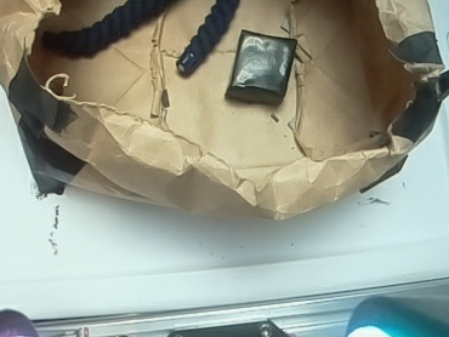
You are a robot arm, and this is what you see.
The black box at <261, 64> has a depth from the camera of 28.6 centimetres.
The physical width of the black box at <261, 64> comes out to 4.0 centimetres.
